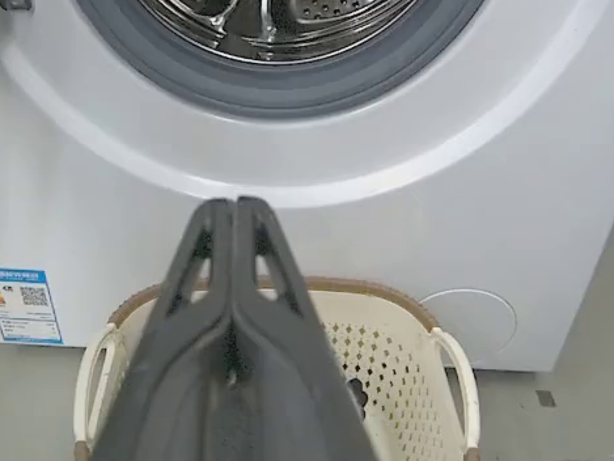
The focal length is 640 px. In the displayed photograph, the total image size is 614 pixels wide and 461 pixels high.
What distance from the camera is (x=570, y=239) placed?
0.592 metres

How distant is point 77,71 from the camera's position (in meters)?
0.512

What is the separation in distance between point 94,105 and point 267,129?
0.491ft

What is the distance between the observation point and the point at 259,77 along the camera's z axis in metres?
0.538

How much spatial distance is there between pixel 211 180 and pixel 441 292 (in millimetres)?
246

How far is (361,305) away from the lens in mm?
620

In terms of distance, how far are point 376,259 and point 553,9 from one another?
26.0 cm

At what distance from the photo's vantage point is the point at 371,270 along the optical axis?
0.617 metres

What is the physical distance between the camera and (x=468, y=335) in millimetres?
673

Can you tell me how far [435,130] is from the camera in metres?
0.541

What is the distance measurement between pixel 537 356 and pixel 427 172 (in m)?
0.269

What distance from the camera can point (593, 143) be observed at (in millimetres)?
530

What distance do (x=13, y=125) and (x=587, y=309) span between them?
0.699 metres

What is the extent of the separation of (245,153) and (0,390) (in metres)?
0.388

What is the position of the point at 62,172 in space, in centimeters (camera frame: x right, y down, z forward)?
(-21.8, -5.1, 55.1)

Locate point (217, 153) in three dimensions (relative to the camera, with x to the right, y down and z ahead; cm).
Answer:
(-7.9, -6.7, 55.8)

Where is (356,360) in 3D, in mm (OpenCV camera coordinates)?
(47, 126, 639)

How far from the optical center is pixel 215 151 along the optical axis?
1.827 feet
